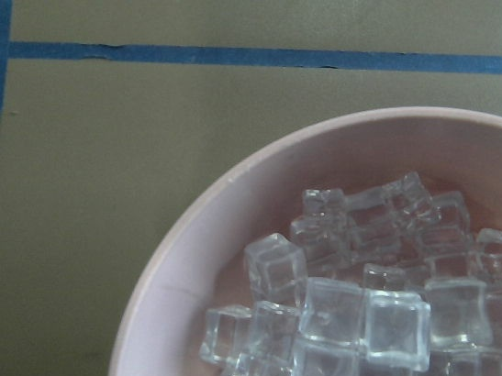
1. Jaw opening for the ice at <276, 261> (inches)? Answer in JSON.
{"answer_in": 1.0}
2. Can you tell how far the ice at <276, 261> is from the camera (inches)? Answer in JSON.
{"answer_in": 7.5}
